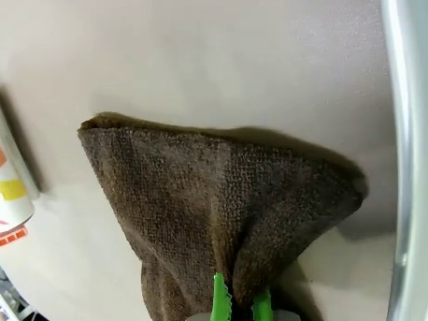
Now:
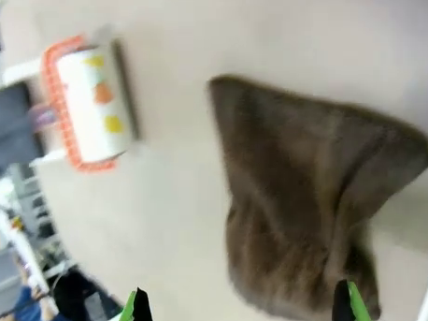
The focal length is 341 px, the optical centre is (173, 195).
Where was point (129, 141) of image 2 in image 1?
[35, 199]
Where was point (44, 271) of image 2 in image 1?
[19, 312]
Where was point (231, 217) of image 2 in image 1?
[143, 275]
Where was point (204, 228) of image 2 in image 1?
[127, 280]
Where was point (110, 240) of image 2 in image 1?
[54, 290]
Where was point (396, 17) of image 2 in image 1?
[279, 3]
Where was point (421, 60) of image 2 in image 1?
[326, 58]
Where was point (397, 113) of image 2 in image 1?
[303, 138]
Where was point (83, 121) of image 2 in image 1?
out of view
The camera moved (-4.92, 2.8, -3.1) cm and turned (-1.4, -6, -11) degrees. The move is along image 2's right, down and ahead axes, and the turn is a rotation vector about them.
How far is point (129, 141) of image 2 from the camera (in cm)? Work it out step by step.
Same point in image 1: (35, 199)
Lens distortion: too large to triangulate
Depth by eye ≈ 32.5 cm
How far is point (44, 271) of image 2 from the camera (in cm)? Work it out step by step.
Same point in image 1: (19, 312)
Lens distortion: too large to triangulate
Depth by eye ≈ 216.1 cm
